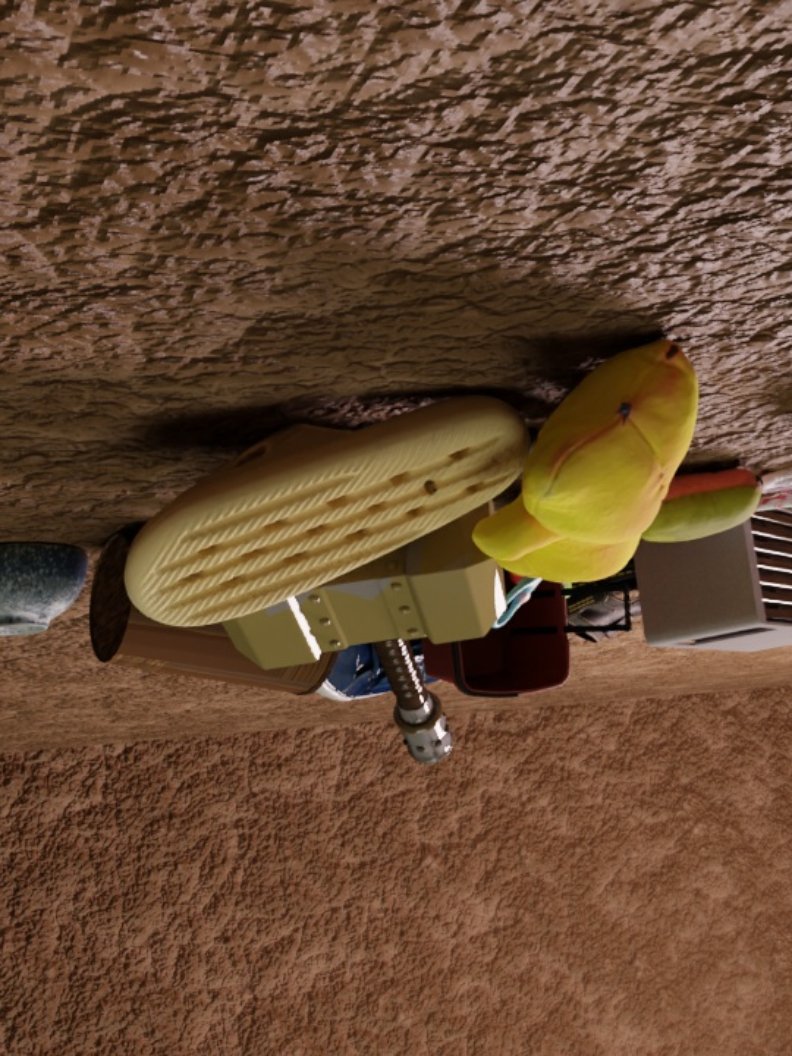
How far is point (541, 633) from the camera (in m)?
1.150
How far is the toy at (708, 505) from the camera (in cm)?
108.0
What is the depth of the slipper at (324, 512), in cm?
82.7
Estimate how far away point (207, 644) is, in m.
1.010
